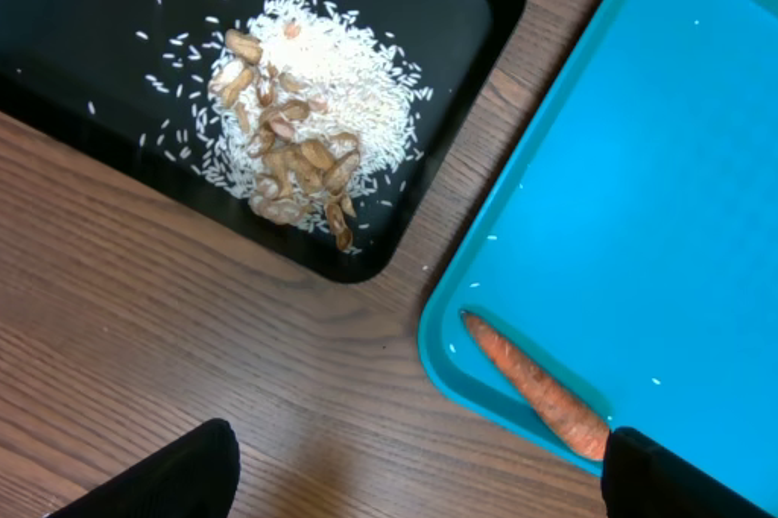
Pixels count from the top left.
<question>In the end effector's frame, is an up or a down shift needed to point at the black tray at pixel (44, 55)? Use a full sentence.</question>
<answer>In the gripper's own frame, the vertical direction toward the black tray at pixel (44, 55) is up.</answer>
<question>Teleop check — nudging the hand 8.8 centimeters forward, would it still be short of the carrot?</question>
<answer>yep</answer>
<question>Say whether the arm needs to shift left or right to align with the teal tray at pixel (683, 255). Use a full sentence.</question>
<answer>To grasp the teal tray at pixel (683, 255), the jaws have to slide right.</answer>
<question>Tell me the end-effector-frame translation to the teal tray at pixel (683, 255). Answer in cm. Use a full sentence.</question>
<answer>The TCP reaches the teal tray at pixel (683, 255) after a tool-frame translation of 16.1 centimeters to the right, 5.3 centimeters down and 20.6 centimeters forward.</answer>
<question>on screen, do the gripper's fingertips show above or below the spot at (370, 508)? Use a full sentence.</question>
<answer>In the picture, the gripper's fingertips are above the spot at (370, 508).</answer>
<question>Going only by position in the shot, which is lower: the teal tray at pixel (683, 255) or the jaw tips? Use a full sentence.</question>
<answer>The jaw tips are lower in the shot.</answer>
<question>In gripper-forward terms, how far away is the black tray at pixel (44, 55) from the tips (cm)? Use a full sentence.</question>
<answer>Depth-wise, along the approach, the black tray at pixel (44, 55) lies in front of the fingers by 22.4 centimeters.</answer>
